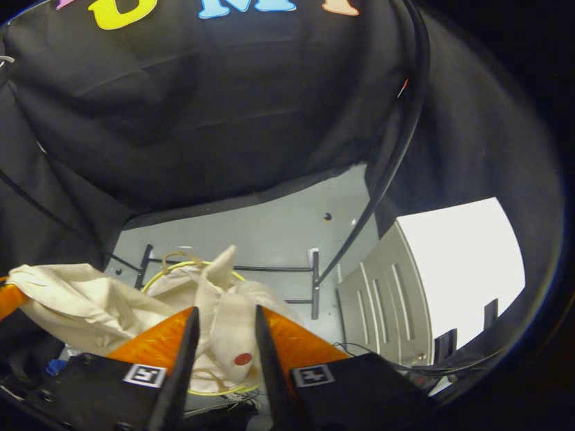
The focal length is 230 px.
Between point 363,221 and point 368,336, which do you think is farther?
point 368,336

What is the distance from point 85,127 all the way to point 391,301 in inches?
47.87

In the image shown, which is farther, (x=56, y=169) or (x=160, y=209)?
(x=160, y=209)

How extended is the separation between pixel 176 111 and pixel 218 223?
70.8 centimetres

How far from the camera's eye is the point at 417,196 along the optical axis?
2.905 ft

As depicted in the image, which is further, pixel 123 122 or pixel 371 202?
pixel 123 122

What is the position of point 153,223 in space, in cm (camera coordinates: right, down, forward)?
(-78.0, 5.1, 111.9)

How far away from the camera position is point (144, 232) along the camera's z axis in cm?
112.5

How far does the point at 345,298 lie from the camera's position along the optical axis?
2.527 feet

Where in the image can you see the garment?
(81, 303)

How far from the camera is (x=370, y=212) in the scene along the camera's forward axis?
41.1cm

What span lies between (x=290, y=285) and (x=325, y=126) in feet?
2.721

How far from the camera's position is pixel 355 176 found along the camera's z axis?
127.4 cm

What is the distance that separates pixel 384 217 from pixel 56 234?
167.5 centimetres

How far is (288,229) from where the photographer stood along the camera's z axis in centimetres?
112.7

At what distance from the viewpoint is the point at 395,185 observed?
1044 millimetres

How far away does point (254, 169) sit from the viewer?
3.437 feet

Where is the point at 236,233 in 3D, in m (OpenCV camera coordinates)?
(-0.264, 0.107, 1.120)

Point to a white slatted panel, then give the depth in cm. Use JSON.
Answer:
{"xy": [393, 296], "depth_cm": 45.4}

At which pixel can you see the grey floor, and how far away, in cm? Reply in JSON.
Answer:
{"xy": [268, 229], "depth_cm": 113.0}
